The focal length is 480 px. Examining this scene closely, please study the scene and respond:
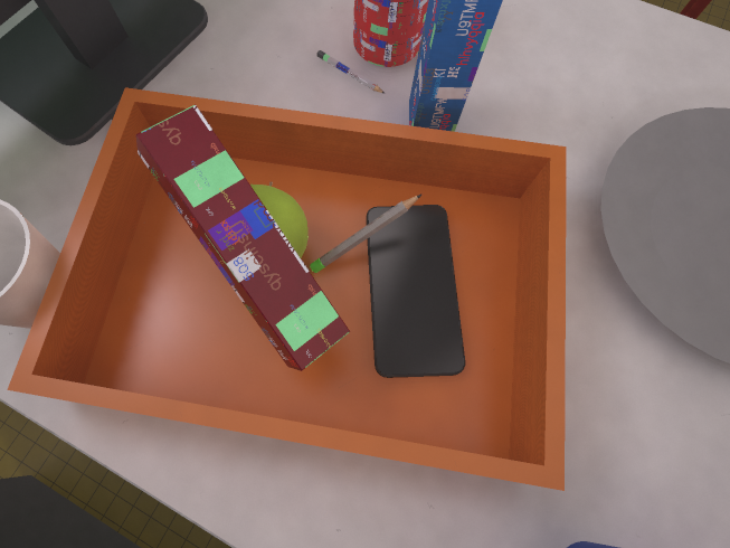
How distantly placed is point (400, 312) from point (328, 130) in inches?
6.60

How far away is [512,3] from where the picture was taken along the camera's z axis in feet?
1.807

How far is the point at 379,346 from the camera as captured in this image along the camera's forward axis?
41.0 cm

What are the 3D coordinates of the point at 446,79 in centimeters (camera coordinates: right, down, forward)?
(6.8, -16.2, 40.2)

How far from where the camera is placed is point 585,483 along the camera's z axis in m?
0.395

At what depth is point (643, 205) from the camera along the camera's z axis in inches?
18.40

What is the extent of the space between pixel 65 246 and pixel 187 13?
313 millimetres

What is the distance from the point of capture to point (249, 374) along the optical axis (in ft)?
1.331

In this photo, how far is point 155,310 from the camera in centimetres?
41.9

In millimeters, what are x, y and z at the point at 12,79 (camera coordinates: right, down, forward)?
(-371, -204, 481)

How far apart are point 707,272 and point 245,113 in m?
0.433

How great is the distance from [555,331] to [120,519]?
3.849 ft

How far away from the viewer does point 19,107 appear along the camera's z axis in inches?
18.52

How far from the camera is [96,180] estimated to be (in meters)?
0.377

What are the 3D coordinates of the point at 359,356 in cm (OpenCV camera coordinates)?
(-0.5, 7.0, 41.5)

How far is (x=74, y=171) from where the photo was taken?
1.514 feet

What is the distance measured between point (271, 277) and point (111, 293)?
187 millimetres
